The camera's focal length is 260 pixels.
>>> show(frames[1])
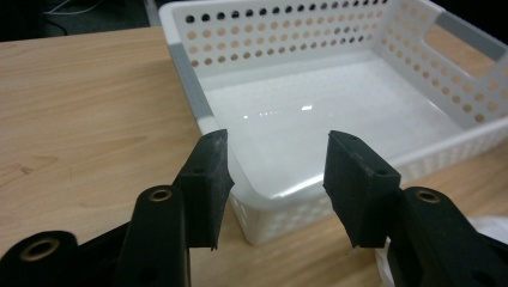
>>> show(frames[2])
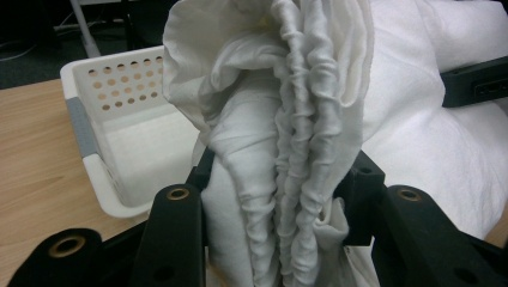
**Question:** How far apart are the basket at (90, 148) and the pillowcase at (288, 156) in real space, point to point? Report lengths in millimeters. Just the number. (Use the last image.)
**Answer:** 180

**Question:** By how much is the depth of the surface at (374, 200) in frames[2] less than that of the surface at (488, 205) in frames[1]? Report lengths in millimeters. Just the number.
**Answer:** 152

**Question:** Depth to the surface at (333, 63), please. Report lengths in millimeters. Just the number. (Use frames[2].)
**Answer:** 64

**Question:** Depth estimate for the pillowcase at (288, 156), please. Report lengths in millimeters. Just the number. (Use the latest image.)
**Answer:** 75

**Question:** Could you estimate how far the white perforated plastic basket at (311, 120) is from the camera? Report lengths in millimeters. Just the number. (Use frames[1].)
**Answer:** 270

